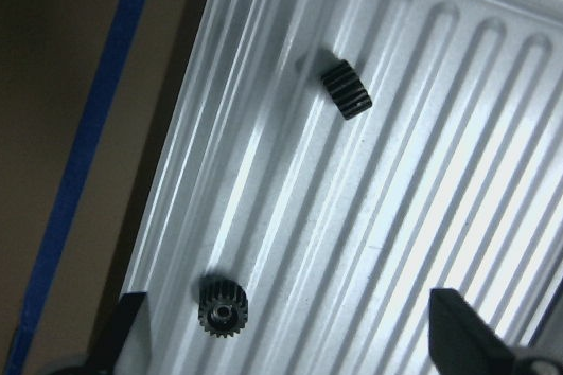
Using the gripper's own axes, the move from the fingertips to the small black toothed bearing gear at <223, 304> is 2.4 cm left, 2.6 cm down and 5.4 cm forward.
